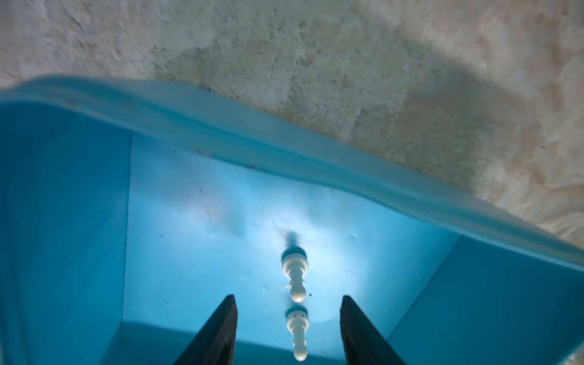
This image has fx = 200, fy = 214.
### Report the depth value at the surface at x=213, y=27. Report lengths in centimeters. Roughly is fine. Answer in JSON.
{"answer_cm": 8}

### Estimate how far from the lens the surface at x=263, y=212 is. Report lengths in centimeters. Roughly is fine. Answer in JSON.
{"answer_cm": 11}

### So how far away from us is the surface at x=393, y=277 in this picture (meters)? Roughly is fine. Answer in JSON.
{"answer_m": 0.13}

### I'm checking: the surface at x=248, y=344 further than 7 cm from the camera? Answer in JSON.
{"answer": true}

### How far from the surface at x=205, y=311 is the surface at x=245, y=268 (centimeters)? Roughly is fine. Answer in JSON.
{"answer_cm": 4}

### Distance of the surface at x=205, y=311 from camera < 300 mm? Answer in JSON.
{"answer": true}

